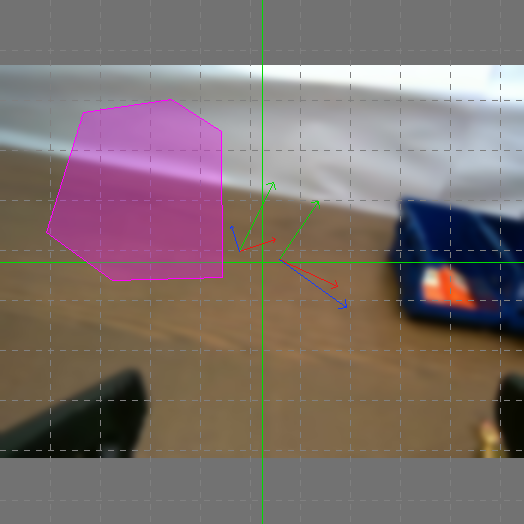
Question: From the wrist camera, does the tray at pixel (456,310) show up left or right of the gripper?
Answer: right

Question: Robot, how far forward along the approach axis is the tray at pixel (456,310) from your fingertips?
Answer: 25 centimeters

